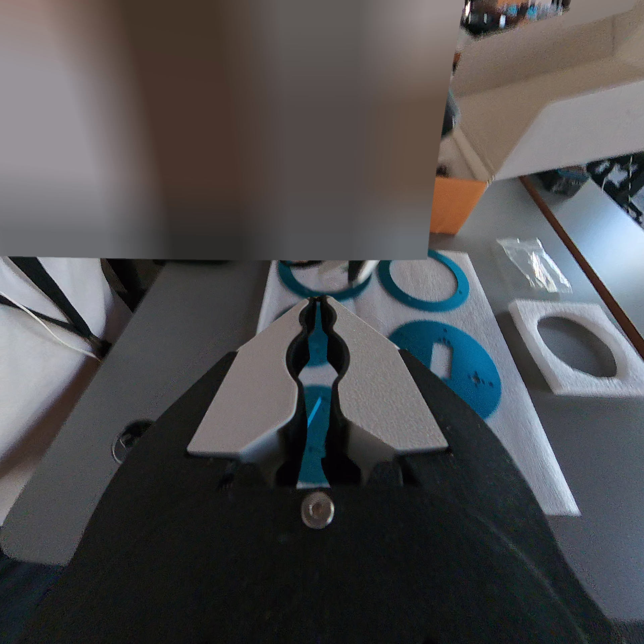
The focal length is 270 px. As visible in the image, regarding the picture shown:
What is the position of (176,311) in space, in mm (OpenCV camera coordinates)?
(-159, -11, 296)

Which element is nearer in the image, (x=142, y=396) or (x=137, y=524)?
(x=137, y=524)

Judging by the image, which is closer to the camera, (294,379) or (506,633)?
(506,633)

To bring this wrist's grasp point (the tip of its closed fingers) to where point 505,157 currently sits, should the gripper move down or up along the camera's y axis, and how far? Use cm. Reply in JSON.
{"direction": "up", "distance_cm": 19.3}

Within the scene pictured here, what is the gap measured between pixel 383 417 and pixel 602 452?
1.025 ft

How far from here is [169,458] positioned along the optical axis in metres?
0.063

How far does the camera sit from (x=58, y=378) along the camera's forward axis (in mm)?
241

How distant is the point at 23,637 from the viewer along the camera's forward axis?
4.0cm

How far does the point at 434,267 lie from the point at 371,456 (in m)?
0.354

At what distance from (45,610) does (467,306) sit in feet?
1.226

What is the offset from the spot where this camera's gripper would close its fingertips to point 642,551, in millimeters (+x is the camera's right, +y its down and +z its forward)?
(246, 188, 53)

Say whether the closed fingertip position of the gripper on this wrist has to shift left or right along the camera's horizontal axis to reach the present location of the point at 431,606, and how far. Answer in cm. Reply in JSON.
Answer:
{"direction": "right", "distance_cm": 1.8}

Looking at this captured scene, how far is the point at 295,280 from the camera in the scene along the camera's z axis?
33.2cm

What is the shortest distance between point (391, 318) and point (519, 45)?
582 mm

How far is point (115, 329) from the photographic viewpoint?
0.305 m

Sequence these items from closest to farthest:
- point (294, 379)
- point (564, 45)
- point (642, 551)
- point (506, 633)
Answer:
point (506, 633), point (294, 379), point (642, 551), point (564, 45)

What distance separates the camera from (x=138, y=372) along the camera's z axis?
0.829ft

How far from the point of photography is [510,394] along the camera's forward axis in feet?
0.885

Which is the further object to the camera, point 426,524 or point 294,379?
point 294,379

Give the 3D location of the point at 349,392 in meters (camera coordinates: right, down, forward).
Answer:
(0.008, 0.021, 0.079)

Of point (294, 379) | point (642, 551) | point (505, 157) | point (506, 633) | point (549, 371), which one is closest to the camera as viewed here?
point (506, 633)

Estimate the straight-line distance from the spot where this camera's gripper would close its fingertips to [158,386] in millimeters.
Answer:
189

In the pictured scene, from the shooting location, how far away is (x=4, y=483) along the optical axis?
8.72 inches

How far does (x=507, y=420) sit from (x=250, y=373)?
0.269 metres

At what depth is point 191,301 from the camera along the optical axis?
30.6 centimetres

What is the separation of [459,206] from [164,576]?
454mm

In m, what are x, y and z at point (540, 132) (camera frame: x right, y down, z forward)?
(0.251, -0.217, 0.310)
